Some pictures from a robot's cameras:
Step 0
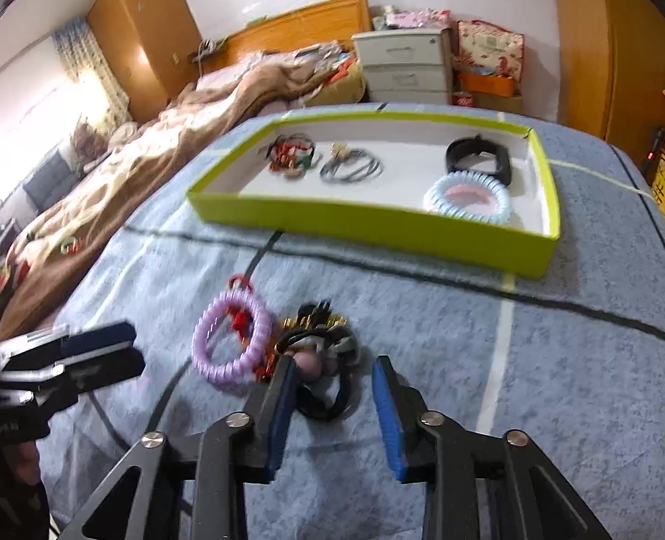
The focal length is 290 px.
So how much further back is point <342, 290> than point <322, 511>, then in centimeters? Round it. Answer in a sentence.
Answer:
Depth difference is 7 centimetres.
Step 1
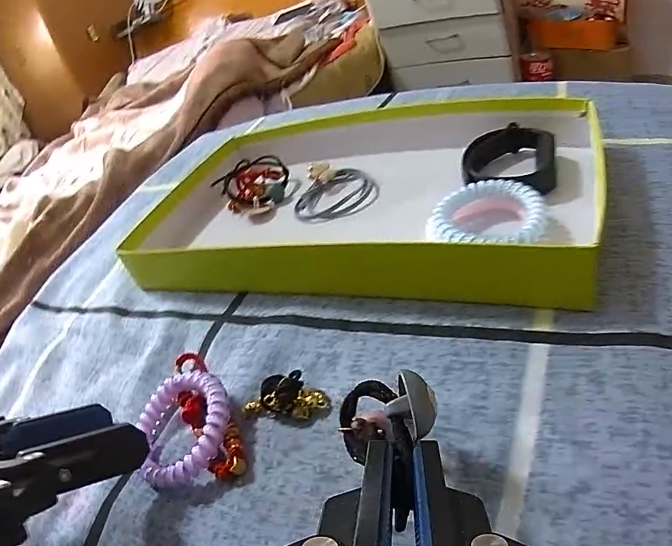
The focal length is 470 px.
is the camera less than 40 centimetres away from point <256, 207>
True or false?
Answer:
true
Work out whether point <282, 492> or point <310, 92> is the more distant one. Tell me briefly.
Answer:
Probably point <310, 92>.
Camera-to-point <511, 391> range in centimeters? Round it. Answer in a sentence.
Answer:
The depth is 15 centimetres.
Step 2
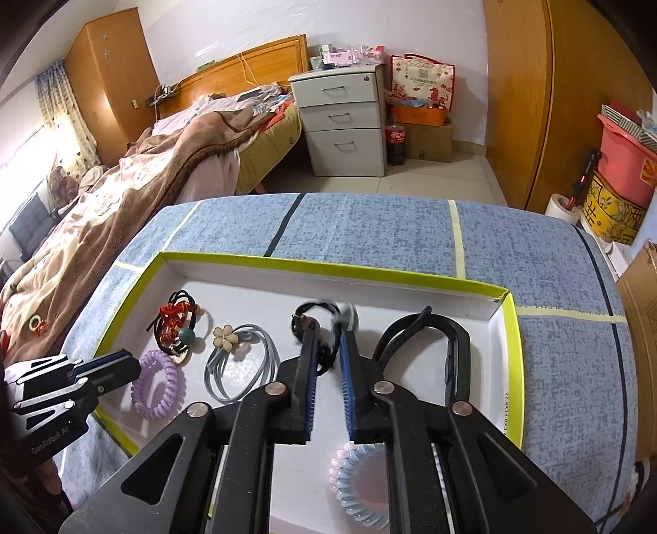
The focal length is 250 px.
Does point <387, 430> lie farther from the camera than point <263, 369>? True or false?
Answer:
false
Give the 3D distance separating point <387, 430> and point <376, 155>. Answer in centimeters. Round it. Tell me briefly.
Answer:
~125 centimetres
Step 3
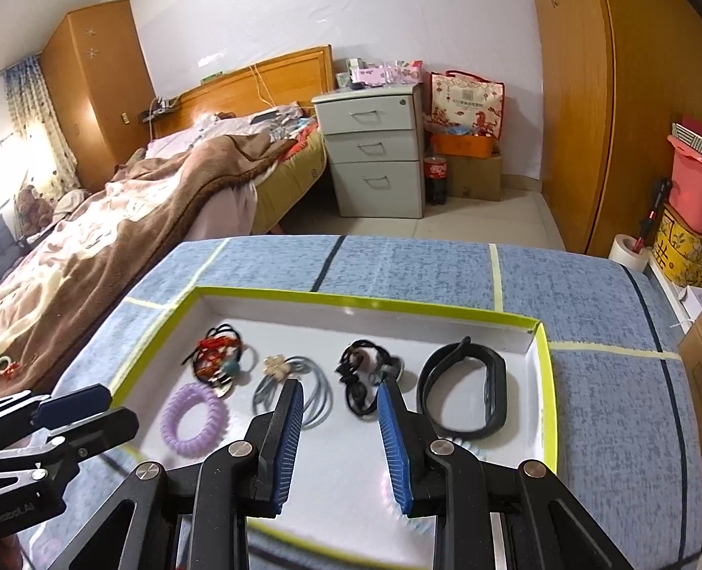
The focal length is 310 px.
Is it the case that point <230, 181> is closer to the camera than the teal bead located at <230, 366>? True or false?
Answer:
false
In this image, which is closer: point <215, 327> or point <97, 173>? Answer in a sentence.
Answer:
I'd say point <215, 327>.
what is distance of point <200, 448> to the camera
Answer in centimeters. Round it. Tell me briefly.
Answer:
16 centimetres, roughly.
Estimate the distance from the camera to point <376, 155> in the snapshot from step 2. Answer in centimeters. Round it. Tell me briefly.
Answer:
Approximately 112 centimetres.
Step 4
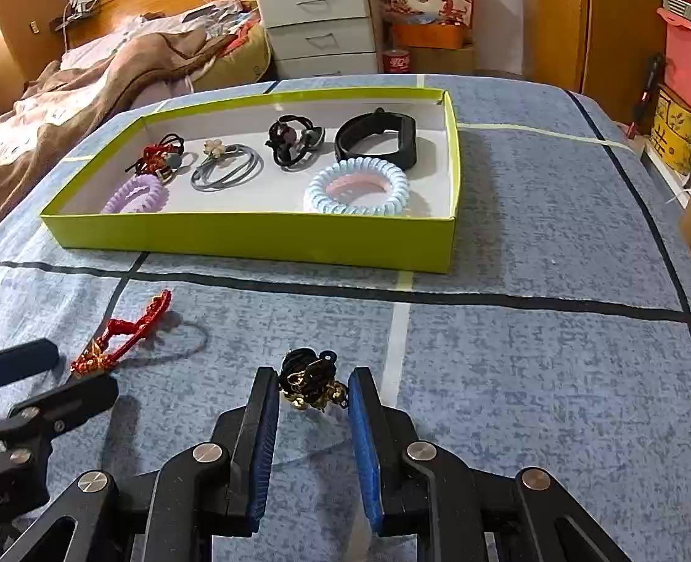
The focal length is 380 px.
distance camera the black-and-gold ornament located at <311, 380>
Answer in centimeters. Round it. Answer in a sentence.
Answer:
I'd estimate 11 centimetres.
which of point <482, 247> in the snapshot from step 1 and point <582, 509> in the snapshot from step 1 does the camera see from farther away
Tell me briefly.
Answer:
Point <482, 247> in the snapshot from step 1, I'd say.
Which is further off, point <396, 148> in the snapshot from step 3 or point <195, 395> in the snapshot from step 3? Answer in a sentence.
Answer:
I think point <396, 148> in the snapshot from step 3.
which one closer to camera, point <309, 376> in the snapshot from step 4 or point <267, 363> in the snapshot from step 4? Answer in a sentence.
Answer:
Point <309, 376> in the snapshot from step 4 sits closer.
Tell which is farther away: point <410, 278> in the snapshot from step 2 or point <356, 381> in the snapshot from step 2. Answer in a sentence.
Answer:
Point <410, 278> in the snapshot from step 2 is farther.
